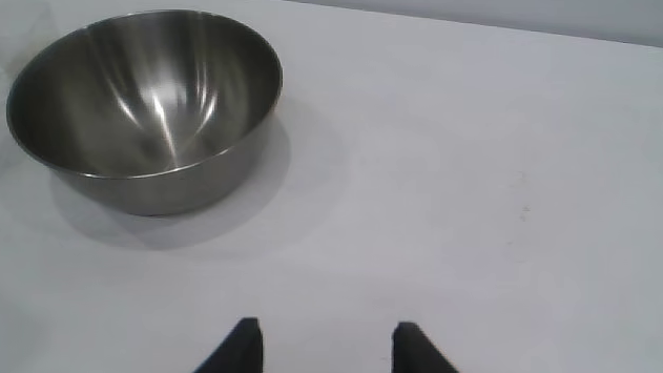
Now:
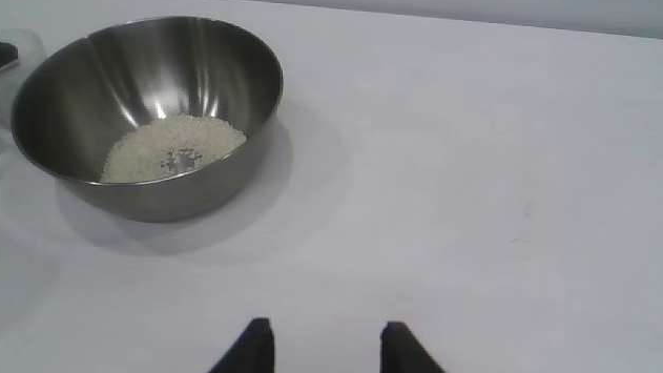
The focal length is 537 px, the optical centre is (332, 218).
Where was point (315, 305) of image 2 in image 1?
[309, 303]
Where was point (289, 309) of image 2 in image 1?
[282, 307]
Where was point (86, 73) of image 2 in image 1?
[84, 64]
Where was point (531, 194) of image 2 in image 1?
[527, 198]
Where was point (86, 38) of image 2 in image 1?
[85, 29]
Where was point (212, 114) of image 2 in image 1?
[210, 109]
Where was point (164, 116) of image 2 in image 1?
[161, 110]
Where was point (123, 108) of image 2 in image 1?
[120, 101]
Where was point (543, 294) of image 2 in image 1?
[537, 298]
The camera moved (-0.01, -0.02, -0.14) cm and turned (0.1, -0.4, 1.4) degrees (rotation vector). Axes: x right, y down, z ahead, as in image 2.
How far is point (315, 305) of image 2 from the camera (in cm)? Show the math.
Match in image 1: (309, 303)
Lens distortion: small
With the camera's turn undone = (309, 303) rotated by (-0.1, 0.4, -1.4) degrees = (315, 304)
Shift in y = 304 - 305 = -1 px, too small to triangulate
Estimated depth ~ 38.1 cm
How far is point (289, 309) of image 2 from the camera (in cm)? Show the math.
Match in image 1: (282, 307)
Lens distortion: small
With the camera's turn undone = (282, 307) rotated by (-0.1, 0.4, -1.4) degrees = (288, 309)
Shift in x = 288 - 289 = -1 px, too small to triangulate
Estimated depth ~ 38.0 cm
